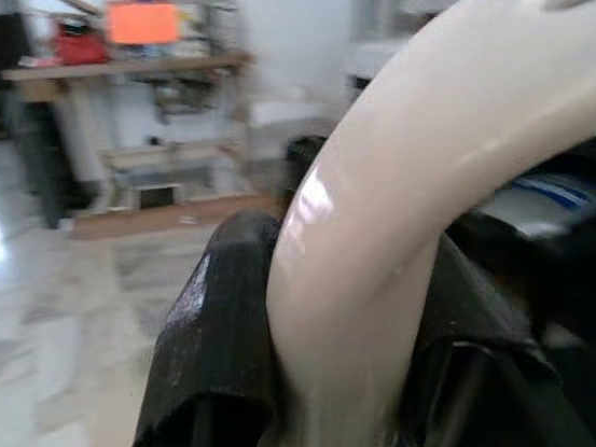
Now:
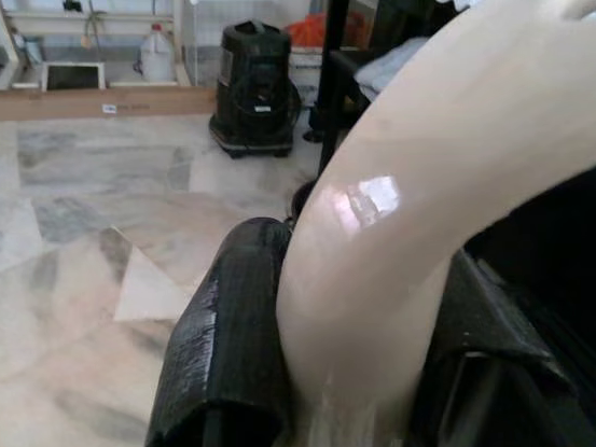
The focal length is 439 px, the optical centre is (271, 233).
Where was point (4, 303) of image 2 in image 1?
[116, 392]
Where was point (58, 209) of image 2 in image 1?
[152, 309]
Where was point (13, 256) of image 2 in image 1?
[119, 352]
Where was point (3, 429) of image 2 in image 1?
out of view
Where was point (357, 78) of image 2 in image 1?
hidden
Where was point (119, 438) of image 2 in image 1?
out of view
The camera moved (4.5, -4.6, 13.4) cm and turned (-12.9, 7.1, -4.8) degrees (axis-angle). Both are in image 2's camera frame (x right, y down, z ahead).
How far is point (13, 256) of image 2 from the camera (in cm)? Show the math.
In image 1: (119, 352)
Lens distortion: small
Without the rotation = (119, 352) rotated by (12.9, -7.1, 4.8) degrees = (55, 238)
Parallax in x = 55 - 13 = 42 px
Pixels from centre = 55 - 271 = -216 px
Depth = (focal length * move right - pixels from centre * move ahead) / parallax = (439 * 4.5 - (-216) * 13.4) / 42 = (1975.5 - (-2894.4)) / 42 = 4869.9 / 42 = 115.9 cm
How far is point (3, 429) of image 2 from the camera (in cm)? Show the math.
In image 1: out of view, so can't triangulate
Depth ~ 81.7 cm
